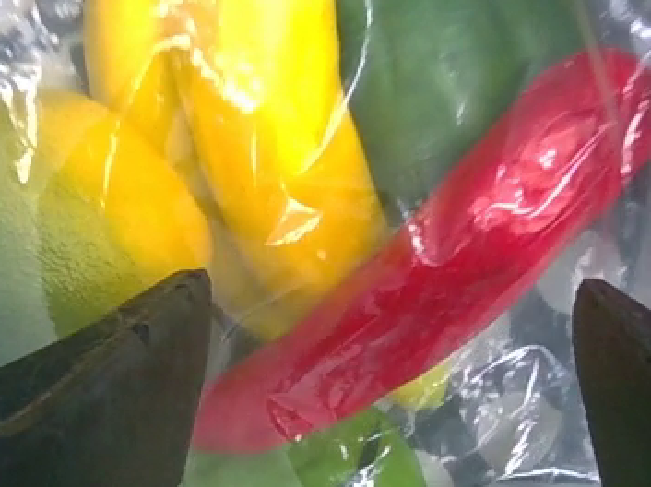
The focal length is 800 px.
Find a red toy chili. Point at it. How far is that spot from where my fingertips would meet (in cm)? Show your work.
Where the fingertips would meet: at (387, 291), depth ≈ 14.9 cm
Red toy chili: at (543, 174), depth ≈ 15.4 cm
Forward = object depth - fingertip depth = 15.4 - 14.9 = 0.5 cm
Right of the fingertips ≈ 3.0 cm
Down from the fingertips ≈ -2.2 cm
Distance = √(forward² + right² + down²) = √(0.5² + 3.0² + (-2.2)²) = 3.8 cm
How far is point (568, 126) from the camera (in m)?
0.155
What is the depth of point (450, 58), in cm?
16.8
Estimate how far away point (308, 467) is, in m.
0.174
